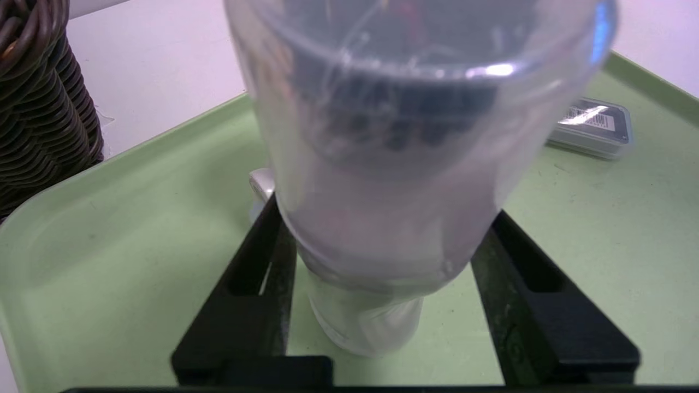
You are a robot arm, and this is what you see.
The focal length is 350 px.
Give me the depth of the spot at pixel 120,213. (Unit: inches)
7.3 inches.
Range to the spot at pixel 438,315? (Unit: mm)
164 millimetres.
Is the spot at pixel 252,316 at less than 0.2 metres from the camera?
Yes.
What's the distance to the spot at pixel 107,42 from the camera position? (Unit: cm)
25.8 centimetres.
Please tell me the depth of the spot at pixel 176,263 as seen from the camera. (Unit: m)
0.172 metres.
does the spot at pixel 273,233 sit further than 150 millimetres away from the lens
No.
